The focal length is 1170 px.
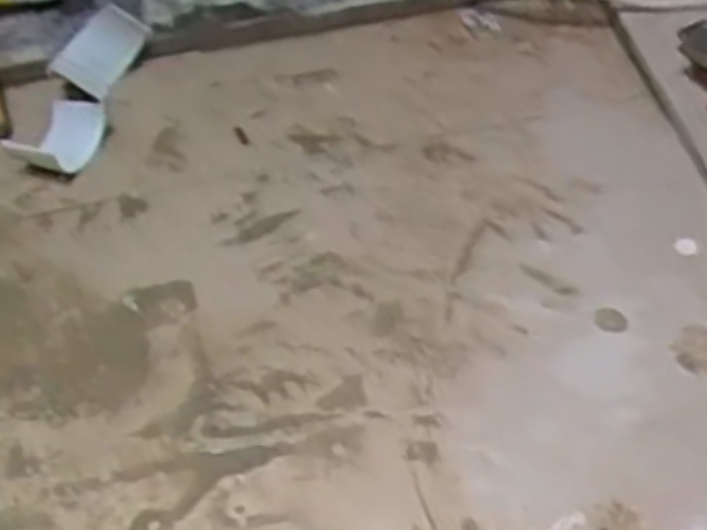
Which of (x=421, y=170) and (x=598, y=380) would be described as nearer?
(x=598, y=380)

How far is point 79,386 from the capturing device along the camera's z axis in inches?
31.51

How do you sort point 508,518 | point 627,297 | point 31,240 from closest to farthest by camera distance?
point 508,518
point 627,297
point 31,240

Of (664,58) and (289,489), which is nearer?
(289,489)

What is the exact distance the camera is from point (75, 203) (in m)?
0.905

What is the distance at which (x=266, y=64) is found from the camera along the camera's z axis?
970mm

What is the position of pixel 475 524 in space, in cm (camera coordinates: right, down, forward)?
(7.4, 15.8, 70.9)

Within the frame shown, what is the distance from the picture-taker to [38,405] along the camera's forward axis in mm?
795

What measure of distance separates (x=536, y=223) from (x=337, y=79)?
22.9 cm

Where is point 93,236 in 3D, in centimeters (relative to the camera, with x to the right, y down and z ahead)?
(-19.2, -2.2, 88.0)

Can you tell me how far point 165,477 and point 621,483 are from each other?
0.286 metres

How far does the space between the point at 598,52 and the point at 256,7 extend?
29.2 centimetres

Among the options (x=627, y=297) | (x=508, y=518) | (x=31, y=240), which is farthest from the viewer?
(x=31, y=240)

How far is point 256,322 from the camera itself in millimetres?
821

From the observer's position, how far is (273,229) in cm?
87.0

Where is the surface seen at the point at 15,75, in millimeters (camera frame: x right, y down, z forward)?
(-280, -157, 987)

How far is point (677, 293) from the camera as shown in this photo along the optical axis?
803mm

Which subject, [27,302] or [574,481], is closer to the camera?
[574,481]

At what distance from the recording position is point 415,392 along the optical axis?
76.9cm

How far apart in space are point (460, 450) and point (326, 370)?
0.109 meters

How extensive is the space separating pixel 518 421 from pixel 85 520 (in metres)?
0.278

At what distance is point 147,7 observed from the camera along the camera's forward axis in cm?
100.5

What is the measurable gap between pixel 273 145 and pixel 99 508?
12.11 inches
